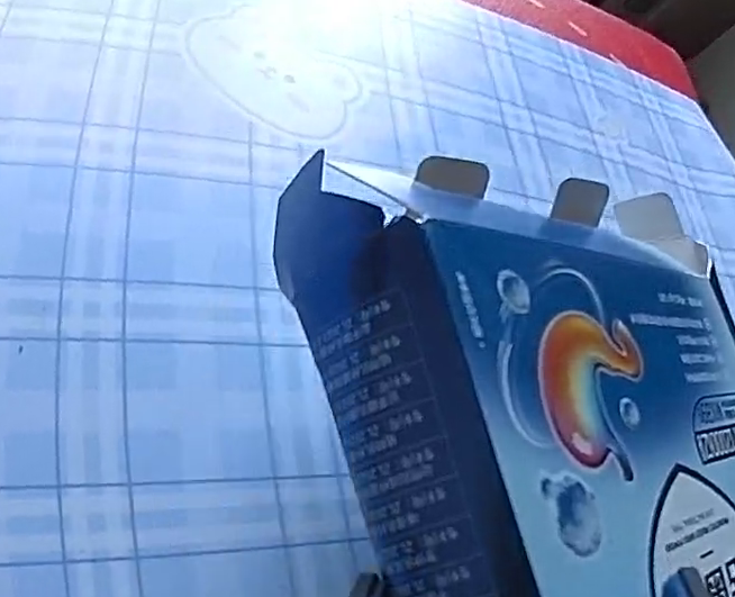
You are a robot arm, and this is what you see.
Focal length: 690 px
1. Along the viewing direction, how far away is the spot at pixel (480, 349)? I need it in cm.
10.4
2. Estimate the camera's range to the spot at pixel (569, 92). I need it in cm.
30.1
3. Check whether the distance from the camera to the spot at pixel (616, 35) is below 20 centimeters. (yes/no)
No.
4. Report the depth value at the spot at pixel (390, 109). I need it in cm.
23.9
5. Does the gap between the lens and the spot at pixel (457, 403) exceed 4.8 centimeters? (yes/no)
Yes.
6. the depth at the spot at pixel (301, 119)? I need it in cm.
21.8
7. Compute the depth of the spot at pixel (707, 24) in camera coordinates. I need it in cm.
156.2
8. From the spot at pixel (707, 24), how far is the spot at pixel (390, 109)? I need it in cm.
170.6
